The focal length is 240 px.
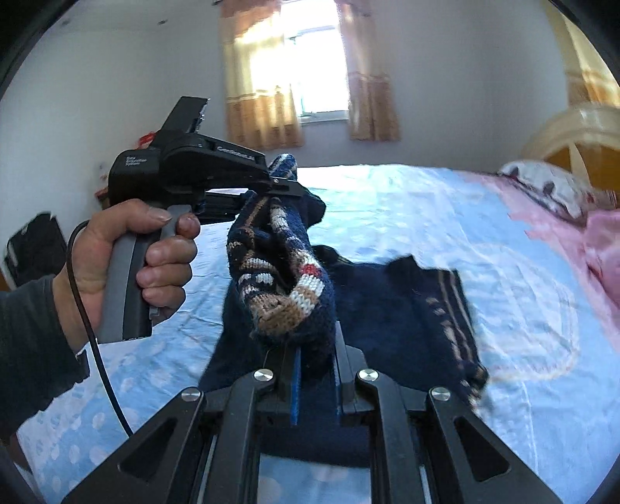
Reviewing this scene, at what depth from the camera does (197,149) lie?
0.117m

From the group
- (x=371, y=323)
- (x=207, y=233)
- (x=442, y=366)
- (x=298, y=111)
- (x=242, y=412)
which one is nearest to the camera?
(x=242, y=412)

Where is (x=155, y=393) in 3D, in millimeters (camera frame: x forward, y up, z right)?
(177, -132, -162)

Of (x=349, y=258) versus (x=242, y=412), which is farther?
(x=349, y=258)

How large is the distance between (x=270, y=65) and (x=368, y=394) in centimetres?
232.1

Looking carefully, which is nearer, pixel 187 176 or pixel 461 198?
pixel 187 176

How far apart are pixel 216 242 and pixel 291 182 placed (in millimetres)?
349

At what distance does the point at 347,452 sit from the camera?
5.26 inches

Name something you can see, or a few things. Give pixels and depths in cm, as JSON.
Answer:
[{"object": "navy knitted sweater", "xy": [403, 310], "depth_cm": 24.9}, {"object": "bed", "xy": [426, 217], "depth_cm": 48.8}]

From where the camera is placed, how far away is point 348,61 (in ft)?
4.408

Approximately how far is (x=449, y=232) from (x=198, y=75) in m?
2.728

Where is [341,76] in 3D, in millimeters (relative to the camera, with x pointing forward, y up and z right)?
(1539, 1594, 235)

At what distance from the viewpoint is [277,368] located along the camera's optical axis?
8.2 cm

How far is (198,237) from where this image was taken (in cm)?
51.8

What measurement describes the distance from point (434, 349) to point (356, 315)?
93 millimetres

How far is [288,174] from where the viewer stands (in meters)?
0.202

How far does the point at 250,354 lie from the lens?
21.9 centimetres

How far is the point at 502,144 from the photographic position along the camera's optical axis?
4.359 feet
